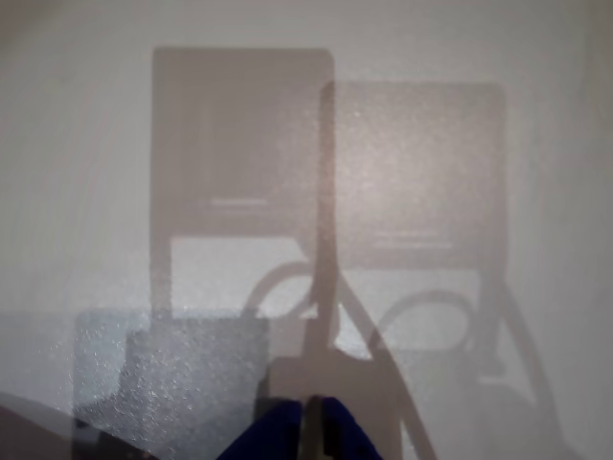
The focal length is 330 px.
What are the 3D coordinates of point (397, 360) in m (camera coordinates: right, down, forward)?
(0.034, 0.047, 0.123)

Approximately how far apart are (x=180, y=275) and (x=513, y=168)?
0.13 metres

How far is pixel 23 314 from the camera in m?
0.12

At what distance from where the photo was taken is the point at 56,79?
12.2cm

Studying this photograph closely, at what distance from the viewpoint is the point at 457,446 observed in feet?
0.41

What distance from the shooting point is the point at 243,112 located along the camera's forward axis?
124 mm

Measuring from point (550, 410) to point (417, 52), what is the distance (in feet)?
0.48

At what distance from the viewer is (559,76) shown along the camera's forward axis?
12.9cm

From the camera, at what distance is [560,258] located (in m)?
0.13

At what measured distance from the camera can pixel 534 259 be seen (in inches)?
4.97

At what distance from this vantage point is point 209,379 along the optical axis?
12.1cm

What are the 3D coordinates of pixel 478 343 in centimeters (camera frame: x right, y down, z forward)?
(6.5, 4.1, 12.5)

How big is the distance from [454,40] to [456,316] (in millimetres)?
105

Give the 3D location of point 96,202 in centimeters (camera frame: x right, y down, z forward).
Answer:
(-7.6, -1.2, 12.1)

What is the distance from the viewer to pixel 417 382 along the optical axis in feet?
0.41

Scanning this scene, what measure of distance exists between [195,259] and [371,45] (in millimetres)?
104

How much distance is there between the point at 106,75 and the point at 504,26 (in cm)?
15.2

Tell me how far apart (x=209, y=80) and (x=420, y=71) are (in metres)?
0.08
